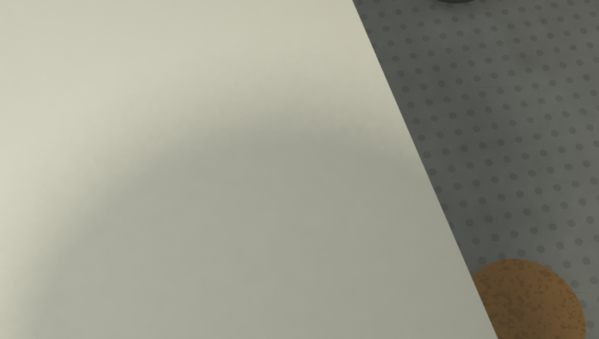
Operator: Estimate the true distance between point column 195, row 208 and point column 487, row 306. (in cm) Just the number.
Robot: 47.3
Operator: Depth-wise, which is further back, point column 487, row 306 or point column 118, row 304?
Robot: point column 487, row 306
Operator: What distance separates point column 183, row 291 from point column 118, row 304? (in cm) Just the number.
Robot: 1.4
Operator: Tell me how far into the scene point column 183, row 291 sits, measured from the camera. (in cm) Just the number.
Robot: 18.1
